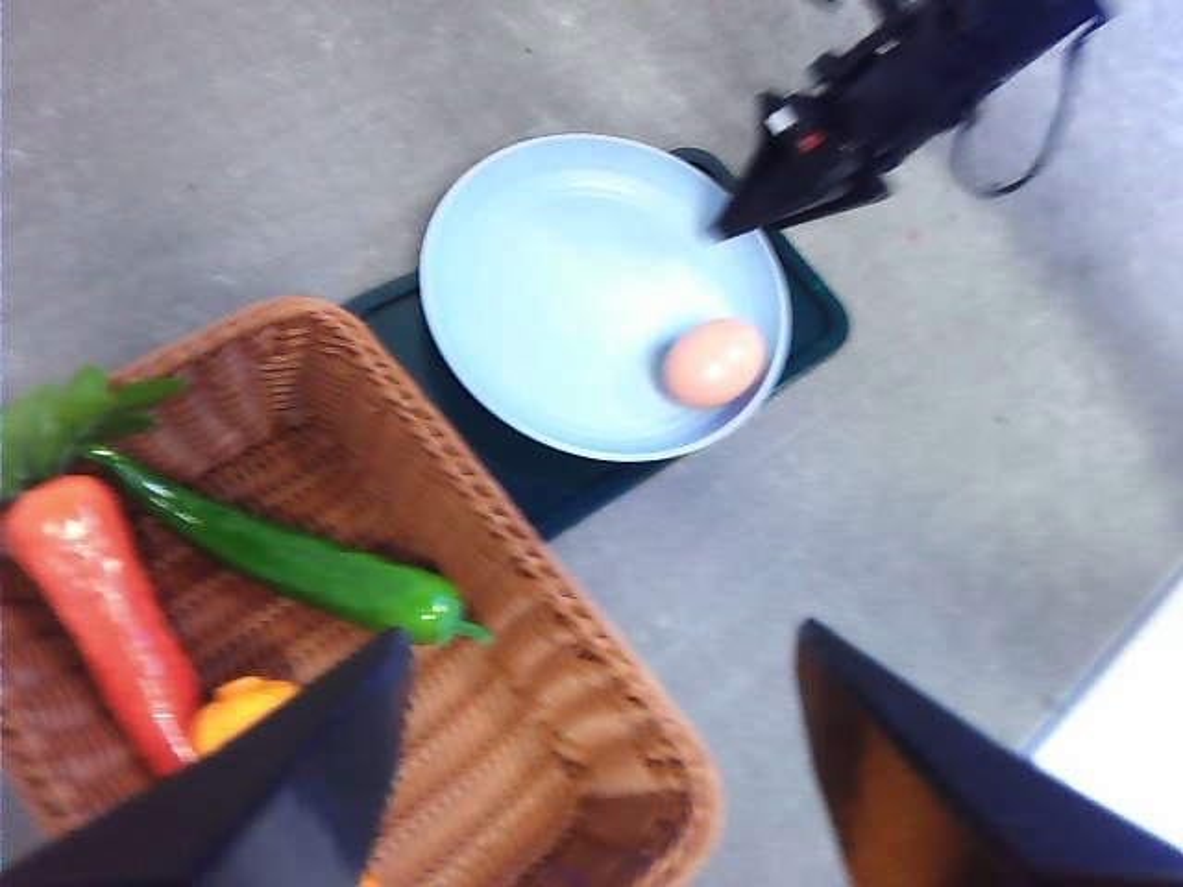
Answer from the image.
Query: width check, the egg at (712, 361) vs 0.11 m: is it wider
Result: No.
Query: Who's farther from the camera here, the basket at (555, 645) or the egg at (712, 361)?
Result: egg
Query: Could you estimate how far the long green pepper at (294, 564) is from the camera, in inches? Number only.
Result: 14.1
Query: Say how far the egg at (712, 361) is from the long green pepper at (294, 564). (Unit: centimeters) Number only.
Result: 22.8
